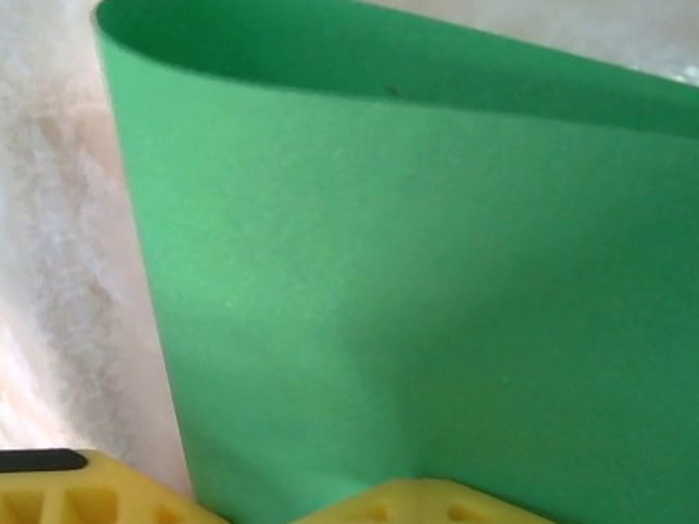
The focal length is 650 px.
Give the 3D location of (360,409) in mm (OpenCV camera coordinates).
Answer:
(2, 21, 92)

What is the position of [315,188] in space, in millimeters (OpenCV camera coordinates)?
(-4, -9, 82)

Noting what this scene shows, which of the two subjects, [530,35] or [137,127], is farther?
[137,127]

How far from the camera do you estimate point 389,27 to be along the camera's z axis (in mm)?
75

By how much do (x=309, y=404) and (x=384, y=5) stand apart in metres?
0.057

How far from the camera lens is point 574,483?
7.3 cm

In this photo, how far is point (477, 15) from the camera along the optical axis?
0.068m

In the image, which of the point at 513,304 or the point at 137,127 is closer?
the point at 513,304

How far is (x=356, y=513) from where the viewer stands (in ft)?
0.261

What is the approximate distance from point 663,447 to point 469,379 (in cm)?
2.3

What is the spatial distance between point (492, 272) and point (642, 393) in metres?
0.020

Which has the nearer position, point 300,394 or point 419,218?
point 419,218

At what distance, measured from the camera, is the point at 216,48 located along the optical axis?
3.65 inches

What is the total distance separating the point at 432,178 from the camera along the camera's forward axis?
72 millimetres

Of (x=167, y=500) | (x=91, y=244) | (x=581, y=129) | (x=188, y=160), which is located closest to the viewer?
(x=581, y=129)

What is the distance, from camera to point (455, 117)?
68 millimetres

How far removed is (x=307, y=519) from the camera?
7.8 cm

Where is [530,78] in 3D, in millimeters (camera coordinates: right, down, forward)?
(18, -19, 64)

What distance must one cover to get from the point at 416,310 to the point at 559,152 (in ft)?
0.090

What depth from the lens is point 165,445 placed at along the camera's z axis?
148mm

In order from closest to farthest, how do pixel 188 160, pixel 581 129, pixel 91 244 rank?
pixel 581 129 < pixel 188 160 < pixel 91 244

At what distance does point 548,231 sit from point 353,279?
0.028 meters
